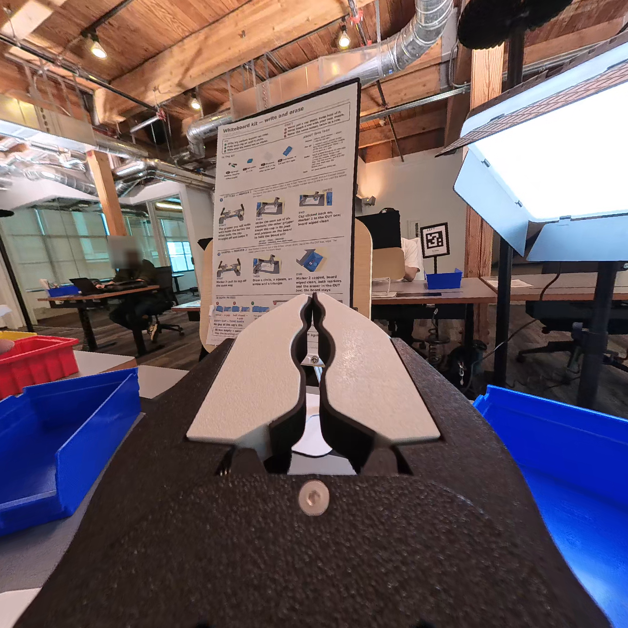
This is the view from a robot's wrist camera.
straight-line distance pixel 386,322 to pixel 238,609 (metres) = 3.1
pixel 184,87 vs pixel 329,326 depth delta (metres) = 3.0
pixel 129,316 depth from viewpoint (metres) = 3.3
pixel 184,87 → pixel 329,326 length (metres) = 4.3
